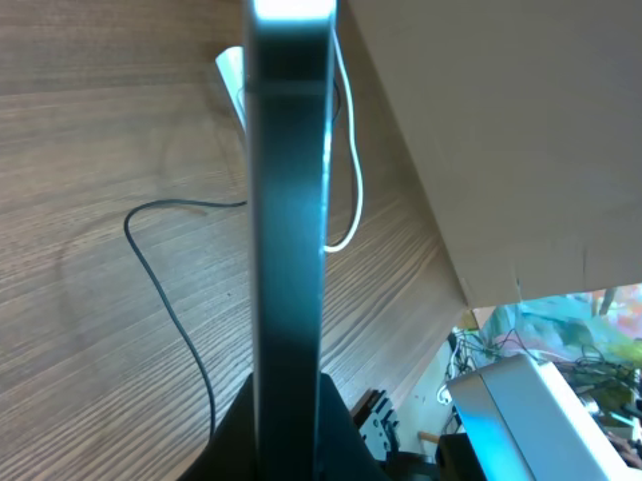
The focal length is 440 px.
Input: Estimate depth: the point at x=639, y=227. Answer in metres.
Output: 0.724 metres
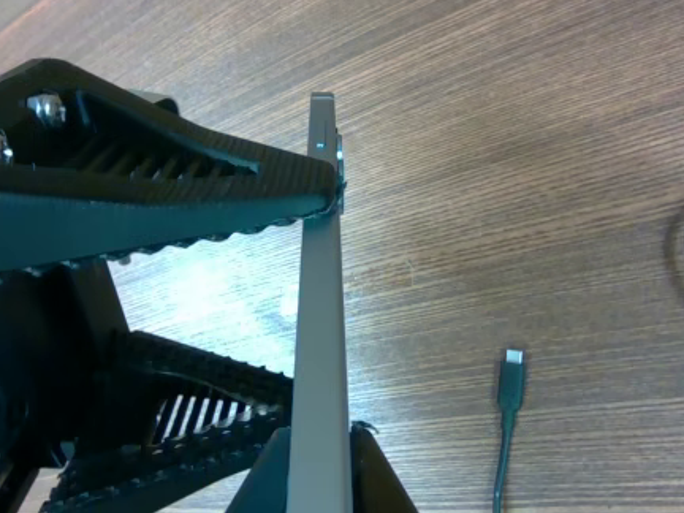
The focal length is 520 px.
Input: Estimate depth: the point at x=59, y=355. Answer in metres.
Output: 0.143 metres
